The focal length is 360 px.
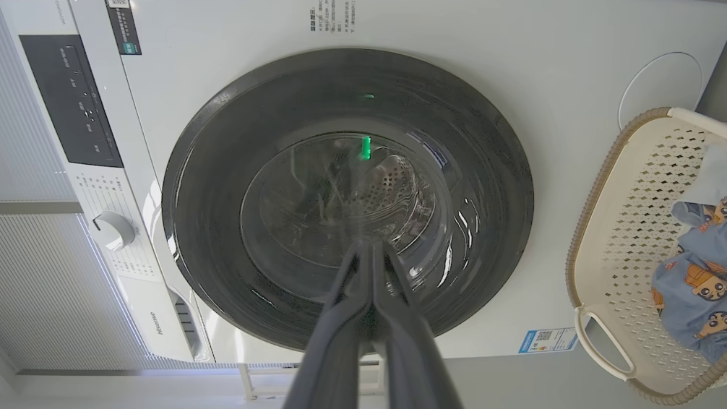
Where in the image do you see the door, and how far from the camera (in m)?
(202, 179), 0.396 m

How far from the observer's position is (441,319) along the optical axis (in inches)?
21.43

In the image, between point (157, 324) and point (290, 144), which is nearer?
point (290, 144)

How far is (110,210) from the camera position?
44.0cm

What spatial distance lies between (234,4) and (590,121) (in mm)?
406

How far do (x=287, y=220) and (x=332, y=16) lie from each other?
0.901 ft

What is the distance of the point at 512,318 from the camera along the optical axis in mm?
604

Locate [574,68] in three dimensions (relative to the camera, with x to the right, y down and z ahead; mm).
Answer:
(226, -146, 375)

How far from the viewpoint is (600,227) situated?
471 millimetres

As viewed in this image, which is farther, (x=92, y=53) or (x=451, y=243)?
(x=451, y=243)

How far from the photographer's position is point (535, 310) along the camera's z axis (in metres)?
0.59

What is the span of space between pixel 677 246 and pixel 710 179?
118mm

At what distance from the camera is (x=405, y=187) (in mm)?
491

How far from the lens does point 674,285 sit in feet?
1.37

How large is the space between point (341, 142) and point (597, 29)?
11.80 inches

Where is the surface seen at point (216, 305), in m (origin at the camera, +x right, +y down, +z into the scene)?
(-0.208, 0.142, 0.500)

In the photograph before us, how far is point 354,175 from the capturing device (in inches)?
18.85

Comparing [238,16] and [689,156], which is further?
[689,156]
